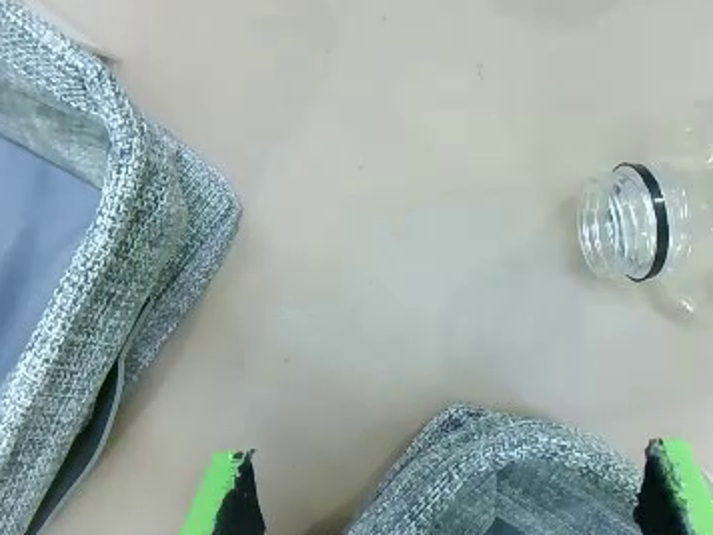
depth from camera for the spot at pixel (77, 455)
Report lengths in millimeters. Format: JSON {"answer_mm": 241}
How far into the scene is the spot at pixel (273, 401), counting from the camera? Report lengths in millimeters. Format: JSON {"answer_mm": 262}
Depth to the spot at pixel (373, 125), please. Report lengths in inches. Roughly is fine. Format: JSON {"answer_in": 11}
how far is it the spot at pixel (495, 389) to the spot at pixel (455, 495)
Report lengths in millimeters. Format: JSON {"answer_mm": 94}
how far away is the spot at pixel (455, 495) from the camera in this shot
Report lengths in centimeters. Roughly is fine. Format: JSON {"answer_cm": 18}
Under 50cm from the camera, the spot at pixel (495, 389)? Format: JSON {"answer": true}
